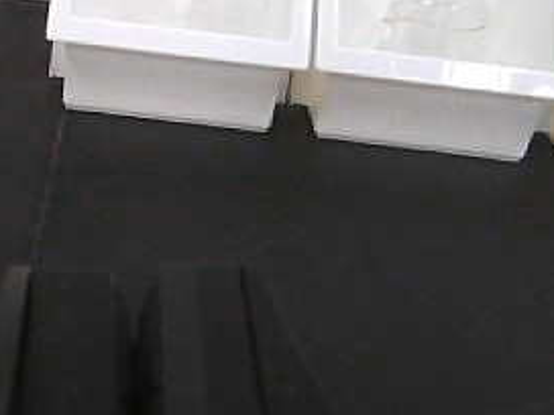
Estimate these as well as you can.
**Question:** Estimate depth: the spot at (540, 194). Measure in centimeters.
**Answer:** 62.0 centimeters

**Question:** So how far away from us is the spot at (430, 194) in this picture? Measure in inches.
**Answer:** 23.4 inches

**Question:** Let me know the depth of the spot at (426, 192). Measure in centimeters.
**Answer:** 59.7 centimeters

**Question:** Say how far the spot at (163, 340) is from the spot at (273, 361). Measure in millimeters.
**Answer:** 10 millimeters

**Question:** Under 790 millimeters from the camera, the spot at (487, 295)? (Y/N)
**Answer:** Y

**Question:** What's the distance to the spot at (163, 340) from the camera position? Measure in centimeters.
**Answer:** 9.7 centimeters

